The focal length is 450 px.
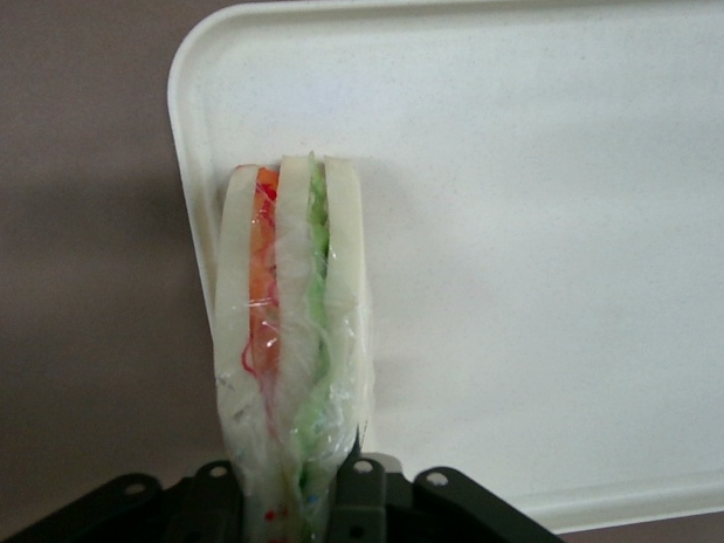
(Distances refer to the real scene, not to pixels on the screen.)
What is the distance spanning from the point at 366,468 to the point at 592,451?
0.19 metres

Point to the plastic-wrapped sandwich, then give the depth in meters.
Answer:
(295,344), 0.115 meters

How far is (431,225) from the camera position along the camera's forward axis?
0.20 m

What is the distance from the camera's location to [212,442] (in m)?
0.22

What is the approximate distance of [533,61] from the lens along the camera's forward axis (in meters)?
0.19

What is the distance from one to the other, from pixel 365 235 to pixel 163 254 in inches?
3.48

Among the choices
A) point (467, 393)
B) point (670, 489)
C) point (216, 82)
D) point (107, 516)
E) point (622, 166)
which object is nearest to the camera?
point (107, 516)

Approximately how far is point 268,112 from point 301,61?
24mm

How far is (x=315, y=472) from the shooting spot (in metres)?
0.11

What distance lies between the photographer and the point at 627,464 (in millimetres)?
247

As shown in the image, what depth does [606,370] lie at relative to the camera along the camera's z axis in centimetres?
23.0

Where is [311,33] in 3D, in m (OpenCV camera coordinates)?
(-0.020, -0.092, 0.177)

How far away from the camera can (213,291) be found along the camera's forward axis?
0.657 ft

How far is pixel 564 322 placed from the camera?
8.67 inches

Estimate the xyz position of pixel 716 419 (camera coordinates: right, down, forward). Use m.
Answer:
(0.195, 0.081, 0.245)

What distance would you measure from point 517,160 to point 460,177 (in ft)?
0.09

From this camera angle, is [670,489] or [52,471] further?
[670,489]

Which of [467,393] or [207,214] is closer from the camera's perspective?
[207,214]
